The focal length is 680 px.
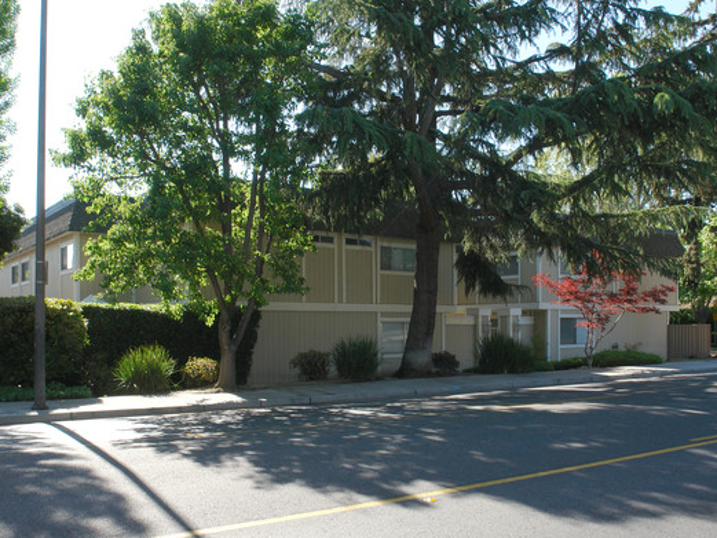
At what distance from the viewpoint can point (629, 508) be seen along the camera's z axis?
6.20 meters

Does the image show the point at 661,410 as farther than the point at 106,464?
Yes

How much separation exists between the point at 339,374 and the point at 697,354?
22129 mm

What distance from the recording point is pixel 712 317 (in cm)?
4783

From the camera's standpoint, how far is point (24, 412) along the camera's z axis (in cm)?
1259

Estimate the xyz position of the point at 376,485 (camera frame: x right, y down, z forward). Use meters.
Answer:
(0.18, 2.20, 6.91)

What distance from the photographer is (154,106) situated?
14082 millimetres

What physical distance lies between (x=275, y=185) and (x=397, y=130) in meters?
3.43

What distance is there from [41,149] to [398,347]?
49.3 ft

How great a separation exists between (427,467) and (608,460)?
2221 millimetres

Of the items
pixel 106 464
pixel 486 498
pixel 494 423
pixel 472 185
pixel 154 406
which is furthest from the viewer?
pixel 472 185

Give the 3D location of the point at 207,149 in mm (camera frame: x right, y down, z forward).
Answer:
(-3484, -2754, 15467)

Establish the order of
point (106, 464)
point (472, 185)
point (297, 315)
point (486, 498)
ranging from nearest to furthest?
point (486, 498) < point (106, 464) < point (472, 185) < point (297, 315)

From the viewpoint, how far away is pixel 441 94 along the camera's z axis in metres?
20.5

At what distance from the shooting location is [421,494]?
655 cm

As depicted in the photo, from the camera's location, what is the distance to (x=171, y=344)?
18.0 m

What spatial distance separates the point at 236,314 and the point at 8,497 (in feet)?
41.6

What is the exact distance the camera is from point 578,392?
16505 millimetres

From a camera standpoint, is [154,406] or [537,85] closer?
[154,406]

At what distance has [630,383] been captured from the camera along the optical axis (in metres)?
19.3

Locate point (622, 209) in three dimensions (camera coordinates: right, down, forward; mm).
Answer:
(7876, -1767, 20463)

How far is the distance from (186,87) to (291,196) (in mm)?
3642

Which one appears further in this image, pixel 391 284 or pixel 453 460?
pixel 391 284
